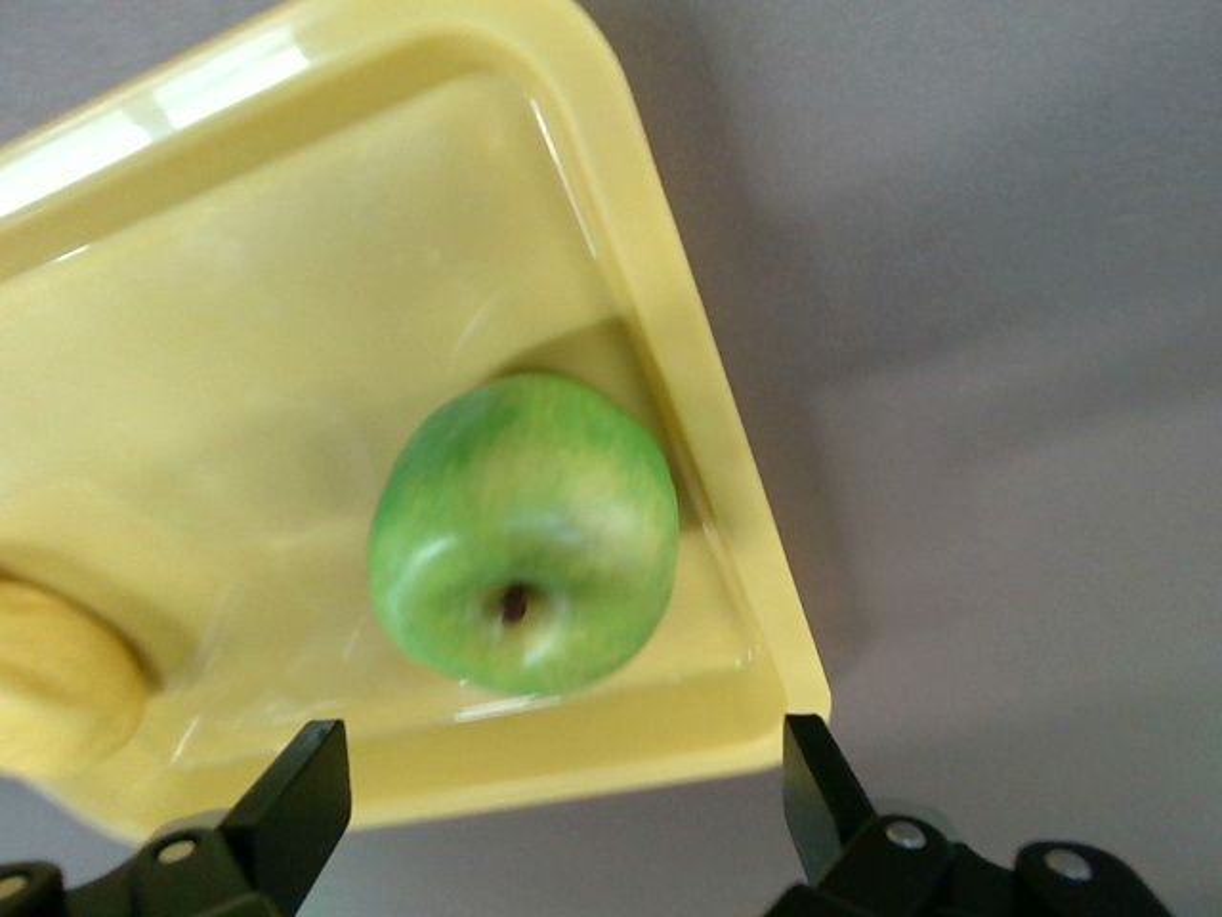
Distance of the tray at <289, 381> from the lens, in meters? Approximately 0.223 m.
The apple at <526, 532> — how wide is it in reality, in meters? 0.077 m wide.
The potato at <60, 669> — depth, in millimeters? That's 273 mm.
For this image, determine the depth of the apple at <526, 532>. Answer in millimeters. Around 167 mm.
